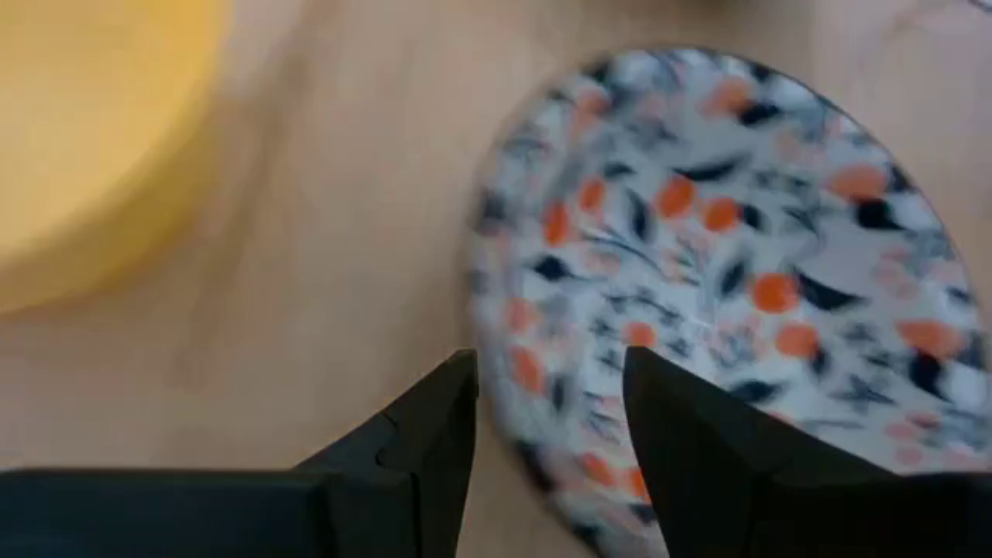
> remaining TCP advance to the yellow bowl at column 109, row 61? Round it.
approximately 0.05 meters
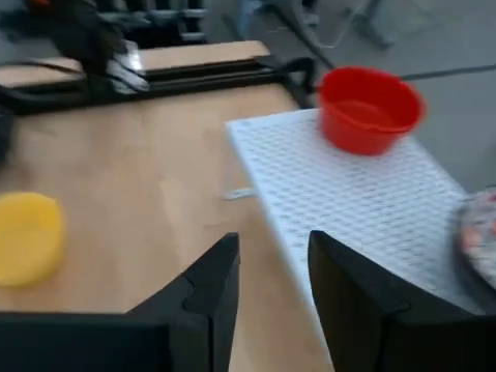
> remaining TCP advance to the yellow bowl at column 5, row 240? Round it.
approximately 0.27 meters
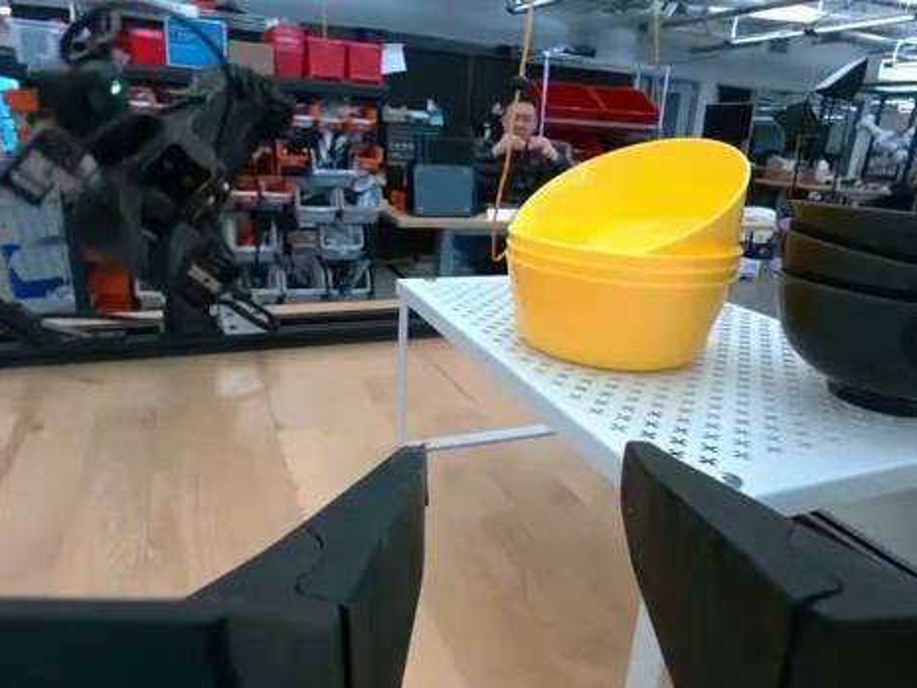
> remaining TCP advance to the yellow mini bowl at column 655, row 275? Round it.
approximately 0.18 meters
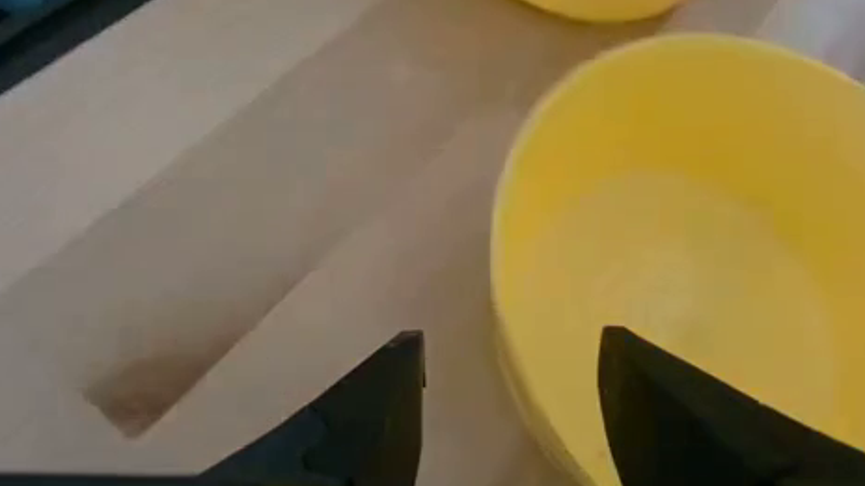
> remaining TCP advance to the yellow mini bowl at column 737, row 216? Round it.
approximately 0.07 meters
